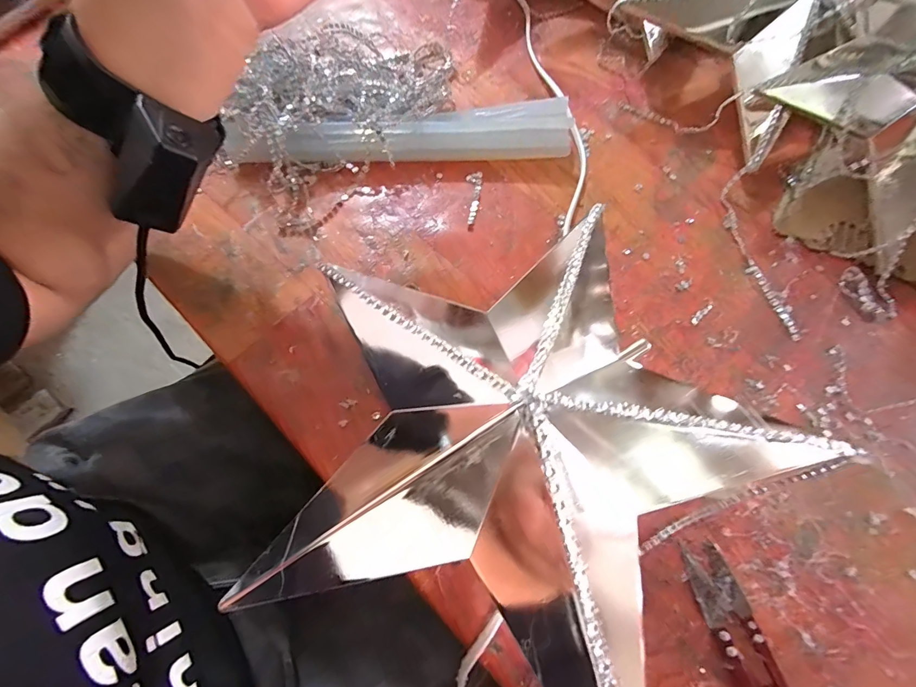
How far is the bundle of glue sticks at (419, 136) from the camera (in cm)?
31.6
